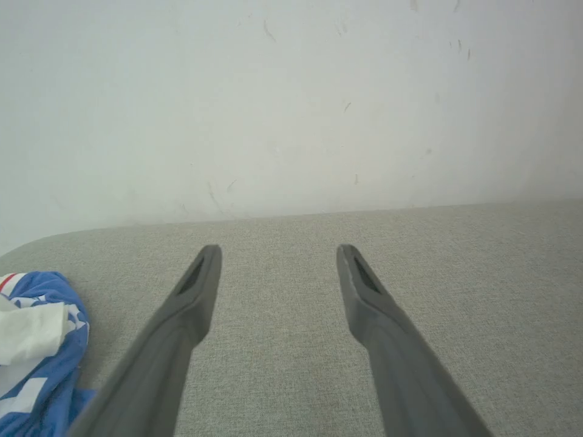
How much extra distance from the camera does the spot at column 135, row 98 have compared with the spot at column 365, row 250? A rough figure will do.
~9 cm
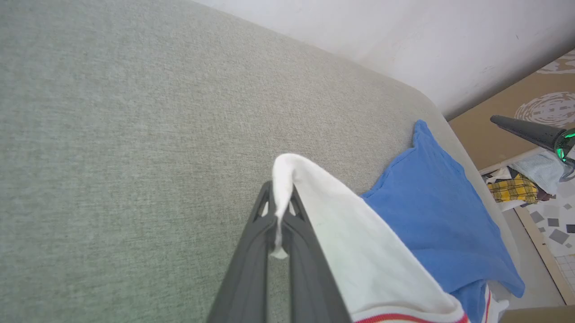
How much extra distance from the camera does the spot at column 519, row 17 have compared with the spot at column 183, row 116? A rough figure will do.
~42 cm
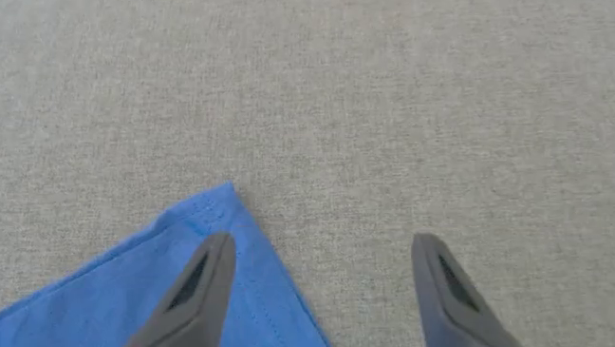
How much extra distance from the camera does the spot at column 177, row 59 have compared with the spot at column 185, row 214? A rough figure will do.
~4 cm
